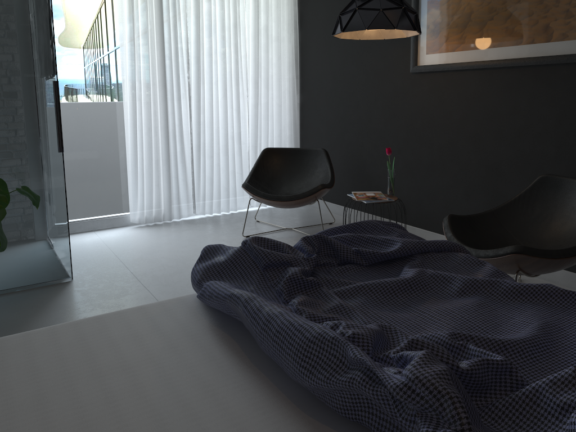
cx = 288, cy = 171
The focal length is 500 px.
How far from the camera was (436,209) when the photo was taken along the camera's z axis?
384cm

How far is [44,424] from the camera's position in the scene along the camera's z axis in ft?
3.65

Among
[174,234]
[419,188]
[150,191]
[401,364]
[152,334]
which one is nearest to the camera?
[401,364]

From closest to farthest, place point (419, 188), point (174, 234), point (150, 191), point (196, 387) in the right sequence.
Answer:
1. point (196, 387)
2. point (419, 188)
3. point (174, 234)
4. point (150, 191)

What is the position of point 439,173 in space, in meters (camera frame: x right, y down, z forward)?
(1.15, 0.01, 3.78)

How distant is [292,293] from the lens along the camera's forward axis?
1.56 meters

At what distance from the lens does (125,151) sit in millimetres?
4518

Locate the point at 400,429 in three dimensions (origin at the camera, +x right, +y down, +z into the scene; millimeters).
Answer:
(229, 522, 1007)

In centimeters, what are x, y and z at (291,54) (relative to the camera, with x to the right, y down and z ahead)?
(3, -121, 513)

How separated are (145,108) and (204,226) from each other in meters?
1.18

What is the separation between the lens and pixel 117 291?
3.01 meters

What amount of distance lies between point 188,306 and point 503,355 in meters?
1.02

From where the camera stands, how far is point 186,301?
1.78m

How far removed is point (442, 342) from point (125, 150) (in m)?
3.82

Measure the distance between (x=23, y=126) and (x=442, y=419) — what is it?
2.89 metres

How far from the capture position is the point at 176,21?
445 cm

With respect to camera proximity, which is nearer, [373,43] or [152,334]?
[152,334]

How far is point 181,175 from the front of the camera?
4.70 meters

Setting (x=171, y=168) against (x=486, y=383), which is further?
(x=171, y=168)

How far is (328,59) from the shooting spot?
483cm

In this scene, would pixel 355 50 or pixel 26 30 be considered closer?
pixel 26 30

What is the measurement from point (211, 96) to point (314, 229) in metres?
1.59

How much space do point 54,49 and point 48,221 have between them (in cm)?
105
